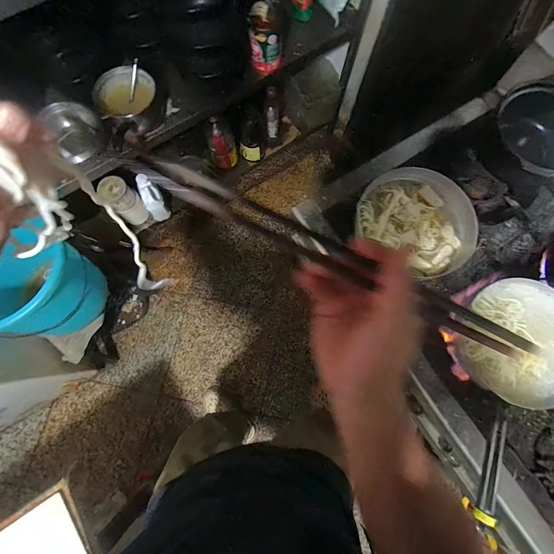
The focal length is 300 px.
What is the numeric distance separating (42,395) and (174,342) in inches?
19.87

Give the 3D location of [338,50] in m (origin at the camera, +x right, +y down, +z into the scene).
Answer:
(0.243, -0.889, 1.181)

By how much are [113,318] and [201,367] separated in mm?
471

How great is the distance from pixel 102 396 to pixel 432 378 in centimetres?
137.0

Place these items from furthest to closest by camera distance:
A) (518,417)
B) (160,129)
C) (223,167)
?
1. (223,167)
2. (160,129)
3. (518,417)

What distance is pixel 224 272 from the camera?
4.852 ft

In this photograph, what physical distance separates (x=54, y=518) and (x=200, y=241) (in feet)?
4.129

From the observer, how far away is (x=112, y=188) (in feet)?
3.501

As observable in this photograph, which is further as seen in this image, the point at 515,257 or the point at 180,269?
the point at 180,269

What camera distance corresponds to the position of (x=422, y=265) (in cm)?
63.1

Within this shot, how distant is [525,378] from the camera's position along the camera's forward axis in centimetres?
58.2

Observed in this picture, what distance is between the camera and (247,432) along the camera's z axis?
4.241 ft

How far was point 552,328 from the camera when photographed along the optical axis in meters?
0.572

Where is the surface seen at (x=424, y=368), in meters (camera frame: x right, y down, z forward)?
(0.323, 0.200, 0.657)

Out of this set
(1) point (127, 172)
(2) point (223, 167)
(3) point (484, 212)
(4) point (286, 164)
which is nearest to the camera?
(3) point (484, 212)

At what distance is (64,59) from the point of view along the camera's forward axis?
0.763 m

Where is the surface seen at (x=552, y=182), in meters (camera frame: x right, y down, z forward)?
(0.675, -0.232, 0.736)

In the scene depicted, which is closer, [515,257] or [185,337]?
[515,257]

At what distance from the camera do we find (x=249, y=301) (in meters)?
1.449

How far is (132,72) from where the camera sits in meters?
0.854

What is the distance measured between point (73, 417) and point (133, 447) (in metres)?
0.312

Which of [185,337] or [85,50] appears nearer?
[85,50]

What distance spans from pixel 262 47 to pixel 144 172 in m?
0.582
